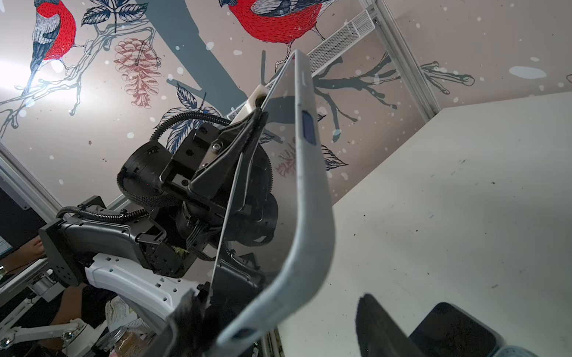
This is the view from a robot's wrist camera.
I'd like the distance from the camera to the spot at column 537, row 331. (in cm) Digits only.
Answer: 25.6
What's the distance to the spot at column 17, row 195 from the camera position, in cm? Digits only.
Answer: 68.7
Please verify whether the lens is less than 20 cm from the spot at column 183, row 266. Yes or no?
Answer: No.
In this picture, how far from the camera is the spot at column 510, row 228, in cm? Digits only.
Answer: 35.0
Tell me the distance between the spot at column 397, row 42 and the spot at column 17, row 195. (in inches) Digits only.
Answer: 46.4
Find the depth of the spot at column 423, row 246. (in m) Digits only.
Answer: 0.419
